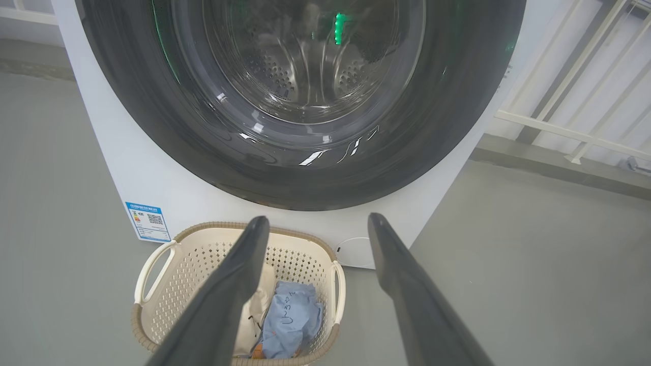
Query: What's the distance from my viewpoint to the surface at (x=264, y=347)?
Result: The surface at (x=264, y=347) sits about 374mm away.
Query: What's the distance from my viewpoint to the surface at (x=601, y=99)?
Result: The surface at (x=601, y=99) sits about 1081mm away.
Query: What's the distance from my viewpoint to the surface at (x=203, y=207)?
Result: The surface at (x=203, y=207) sits about 459mm away.
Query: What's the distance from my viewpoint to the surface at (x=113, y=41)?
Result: The surface at (x=113, y=41) sits about 275mm away.
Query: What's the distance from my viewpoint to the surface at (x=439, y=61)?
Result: The surface at (x=439, y=61) sits about 294mm away.
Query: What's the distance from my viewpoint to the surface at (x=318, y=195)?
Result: The surface at (x=318, y=195) sits about 390mm away.
